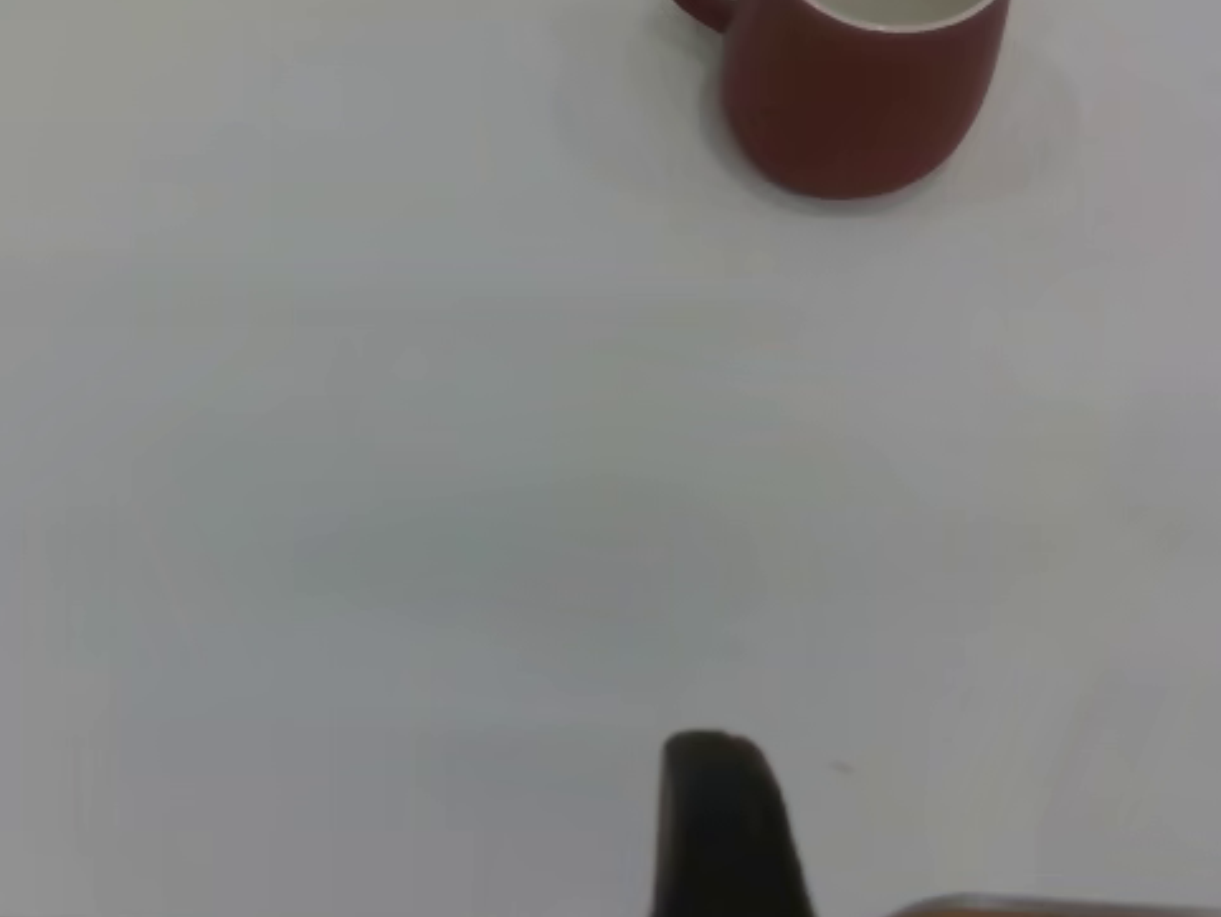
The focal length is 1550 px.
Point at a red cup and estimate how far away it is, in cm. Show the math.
Pixel: (819, 97)
Endpoints: (725, 51), (1007, 3)
Span in pixels = √((1007 − 725)² + (51 − 3)²) = 286 px
Real span ≈ 9.8 cm
Depth = focal length × real span ÷ span in pixels = 1550 × 9.8 ÷ 286 = 53.1 cm
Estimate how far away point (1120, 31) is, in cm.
59.5
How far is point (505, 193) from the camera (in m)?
0.568
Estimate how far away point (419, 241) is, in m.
0.560
